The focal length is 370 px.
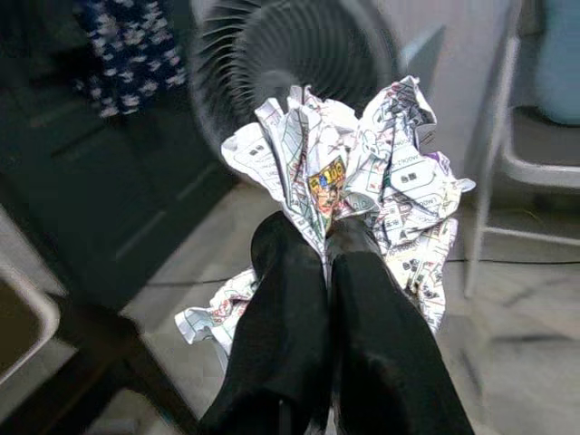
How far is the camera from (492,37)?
90.2 cm

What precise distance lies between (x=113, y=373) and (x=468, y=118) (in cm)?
103.6

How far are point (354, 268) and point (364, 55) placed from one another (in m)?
0.355

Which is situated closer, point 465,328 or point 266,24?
point 266,24

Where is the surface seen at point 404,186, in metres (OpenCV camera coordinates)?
(0.032, -0.008, 0.104)

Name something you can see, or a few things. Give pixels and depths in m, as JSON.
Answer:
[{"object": "crumpled printed paper wad", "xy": [350, 177], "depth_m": 0.097}]

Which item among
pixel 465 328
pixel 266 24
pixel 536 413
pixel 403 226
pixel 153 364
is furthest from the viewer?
pixel 465 328

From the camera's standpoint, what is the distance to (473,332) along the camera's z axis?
0.847 m

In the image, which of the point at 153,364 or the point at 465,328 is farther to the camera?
the point at 465,328

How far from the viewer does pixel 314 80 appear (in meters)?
0.407

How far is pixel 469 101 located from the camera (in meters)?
1.007

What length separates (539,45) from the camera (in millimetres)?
799

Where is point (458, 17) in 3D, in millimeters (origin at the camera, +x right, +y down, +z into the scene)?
(414, -488, 905)

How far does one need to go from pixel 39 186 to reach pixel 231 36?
2.231ft

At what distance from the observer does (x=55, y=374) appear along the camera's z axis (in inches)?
18.30

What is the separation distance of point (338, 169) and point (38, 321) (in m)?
0.415

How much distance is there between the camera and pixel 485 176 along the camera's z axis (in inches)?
33.51

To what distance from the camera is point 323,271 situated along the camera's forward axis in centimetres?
7.2
